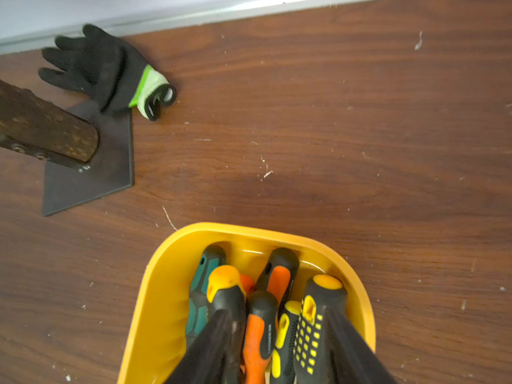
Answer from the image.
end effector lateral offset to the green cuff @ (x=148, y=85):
Left: 152 mm
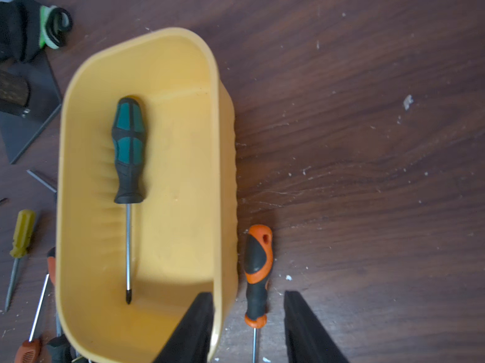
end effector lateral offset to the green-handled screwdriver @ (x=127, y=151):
Left: 120 mm
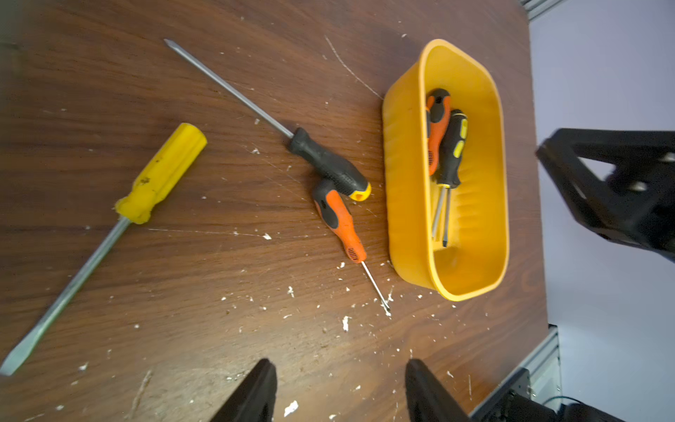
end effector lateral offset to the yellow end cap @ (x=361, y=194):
Right: 24 mm
